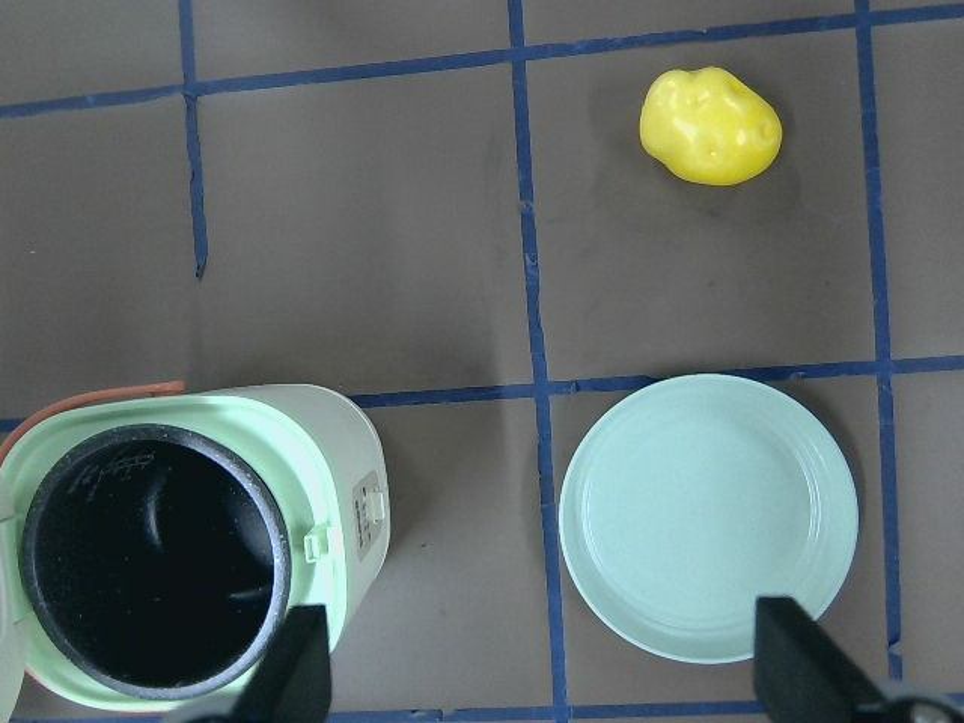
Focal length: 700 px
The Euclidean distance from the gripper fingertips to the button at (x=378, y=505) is 0.294 metres.
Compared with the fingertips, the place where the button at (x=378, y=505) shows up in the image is higher.
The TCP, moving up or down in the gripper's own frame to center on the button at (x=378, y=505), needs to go 0.058 metres down.
